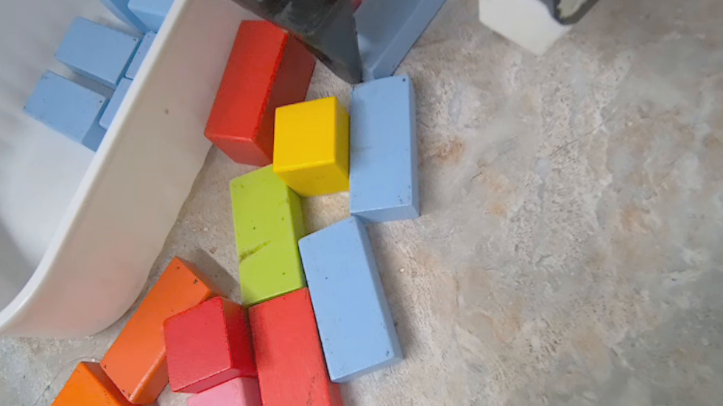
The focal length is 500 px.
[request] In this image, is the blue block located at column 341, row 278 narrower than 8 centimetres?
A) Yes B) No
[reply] A
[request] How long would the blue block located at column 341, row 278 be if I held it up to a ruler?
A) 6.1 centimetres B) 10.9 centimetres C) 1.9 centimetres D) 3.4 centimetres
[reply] A
